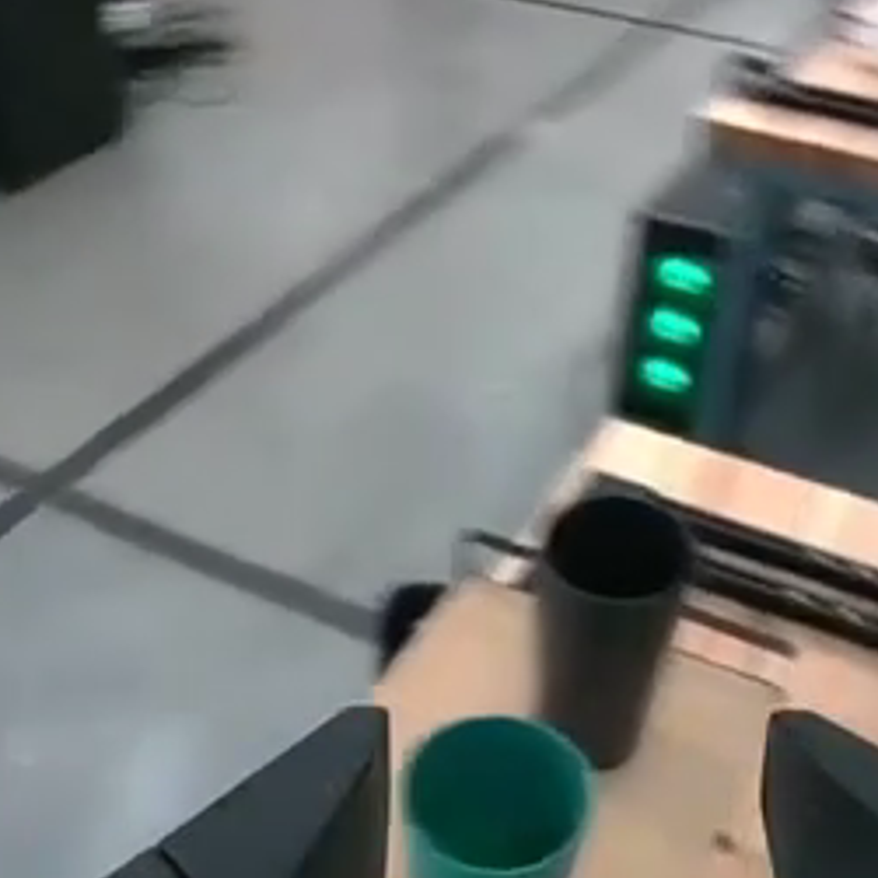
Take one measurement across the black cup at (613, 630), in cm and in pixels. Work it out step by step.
Actual span ≈ 6.1 cm
Opposite edges: (539, 606), (666, 647)
Apparent span = √((666 - 539)² + (647 - 606)²) = 133 px
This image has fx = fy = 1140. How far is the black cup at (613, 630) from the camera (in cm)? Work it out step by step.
Distance = focal length × actual span / apparent span = 1140 × 6.1 / 133 = 52.3 cm
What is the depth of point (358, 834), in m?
0.09
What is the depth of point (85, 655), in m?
1.98
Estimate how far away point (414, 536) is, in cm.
233.3
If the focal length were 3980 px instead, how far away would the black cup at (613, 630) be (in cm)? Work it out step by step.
Distance = focal length × actual span / apparent span = 3980 × 6.1 / 133 = 182.5 cm
